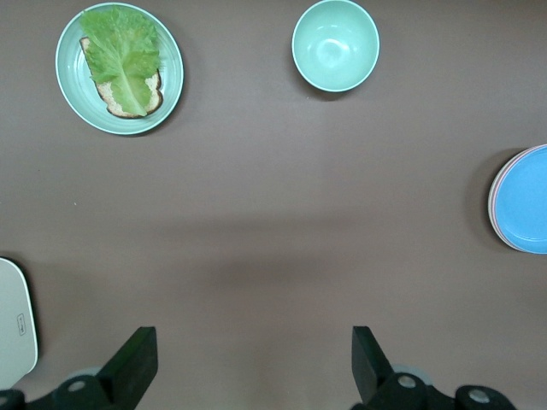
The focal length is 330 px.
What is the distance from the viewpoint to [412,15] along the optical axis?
0.549 m

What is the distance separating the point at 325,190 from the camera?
59.4 cm

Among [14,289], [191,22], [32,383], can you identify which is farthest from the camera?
[32,383]

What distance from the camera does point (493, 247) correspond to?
0.625 m

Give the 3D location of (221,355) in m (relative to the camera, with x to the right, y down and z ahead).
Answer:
(-0.106, 0.287, 0.643)

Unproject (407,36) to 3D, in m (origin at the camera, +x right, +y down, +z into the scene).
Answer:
(0.221, -0.291, 0.554)

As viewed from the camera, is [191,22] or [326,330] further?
[326,330]

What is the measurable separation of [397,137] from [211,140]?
0.325 metres

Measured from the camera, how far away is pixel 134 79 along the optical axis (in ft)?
1.714

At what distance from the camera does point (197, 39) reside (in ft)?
1.784

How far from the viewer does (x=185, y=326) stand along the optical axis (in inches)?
24.81

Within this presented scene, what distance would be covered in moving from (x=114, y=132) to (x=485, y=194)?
0.663m

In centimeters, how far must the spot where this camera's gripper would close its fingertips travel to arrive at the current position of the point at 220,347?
52.8

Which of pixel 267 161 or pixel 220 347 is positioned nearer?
pixel 267 161

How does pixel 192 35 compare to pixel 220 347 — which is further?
pixel 220 347

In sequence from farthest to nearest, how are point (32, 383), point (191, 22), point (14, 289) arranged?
point (32, 383) > point (14, 289) > point (191, 22)

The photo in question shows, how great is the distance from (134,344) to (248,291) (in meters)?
0.501

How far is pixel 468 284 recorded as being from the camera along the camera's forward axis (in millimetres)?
636

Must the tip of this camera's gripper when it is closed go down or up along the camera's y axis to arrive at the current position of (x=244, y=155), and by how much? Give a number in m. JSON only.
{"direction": "up", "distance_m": 0.155}

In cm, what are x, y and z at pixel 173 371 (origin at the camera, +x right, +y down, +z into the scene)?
(-20.1, 31.9, 64.6)

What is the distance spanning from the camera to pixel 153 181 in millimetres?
581

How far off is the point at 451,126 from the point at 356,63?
206mm

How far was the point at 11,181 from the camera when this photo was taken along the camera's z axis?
1.879 ft

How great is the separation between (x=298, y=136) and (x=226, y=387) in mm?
508

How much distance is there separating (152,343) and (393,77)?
56.7 cm

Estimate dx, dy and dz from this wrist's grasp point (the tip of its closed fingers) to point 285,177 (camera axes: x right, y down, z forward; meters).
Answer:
(0.026, -0.118, 0.424)

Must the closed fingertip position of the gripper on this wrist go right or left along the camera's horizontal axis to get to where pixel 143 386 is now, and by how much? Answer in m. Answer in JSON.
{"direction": "left", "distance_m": 0.045}
